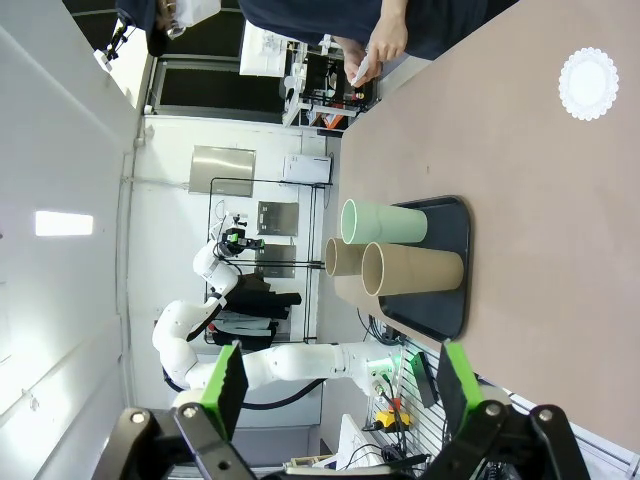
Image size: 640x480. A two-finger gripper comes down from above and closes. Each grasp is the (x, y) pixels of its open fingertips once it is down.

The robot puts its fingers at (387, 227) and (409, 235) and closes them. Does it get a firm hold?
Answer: No

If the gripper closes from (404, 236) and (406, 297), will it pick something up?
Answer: No

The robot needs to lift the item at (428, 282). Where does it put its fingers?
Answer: [[397, 298], [398, 240]]

